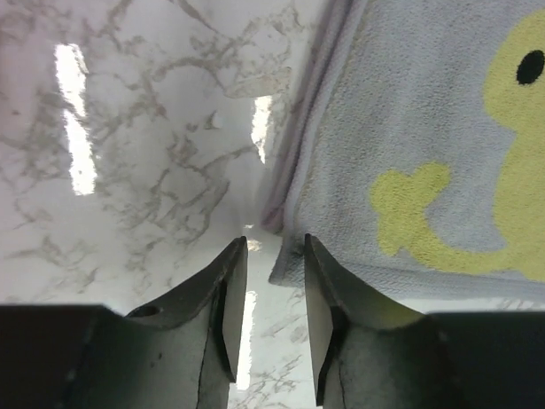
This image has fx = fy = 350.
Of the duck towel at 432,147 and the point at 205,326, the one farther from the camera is the duck towel at 432,147.
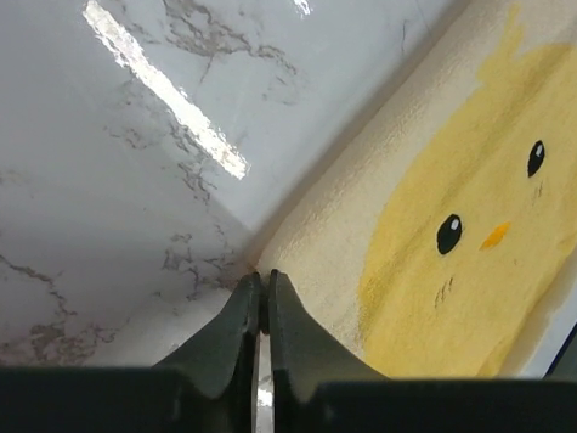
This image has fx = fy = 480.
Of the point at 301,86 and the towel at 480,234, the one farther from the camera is the towel at 480,234.
